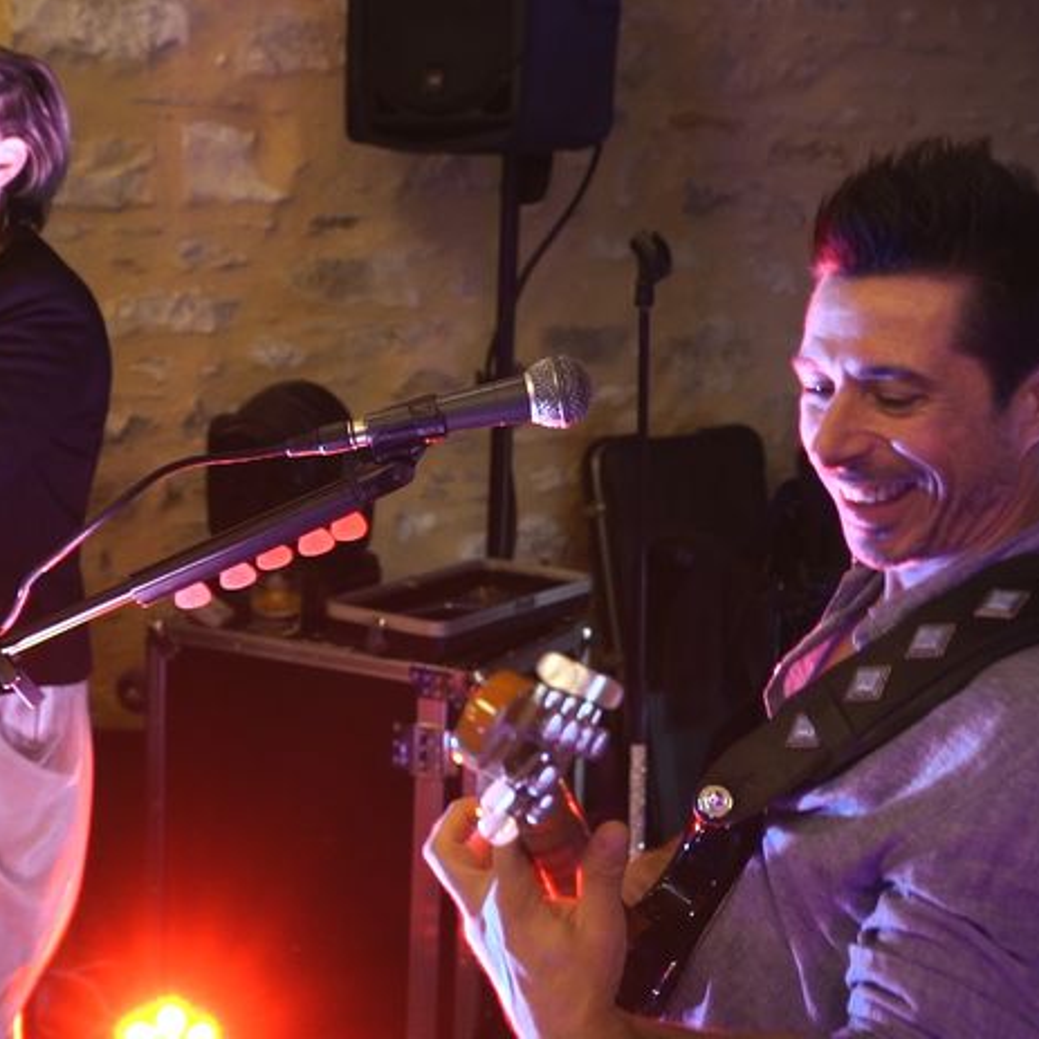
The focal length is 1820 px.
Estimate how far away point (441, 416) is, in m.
1.478
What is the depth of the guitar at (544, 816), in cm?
149.1
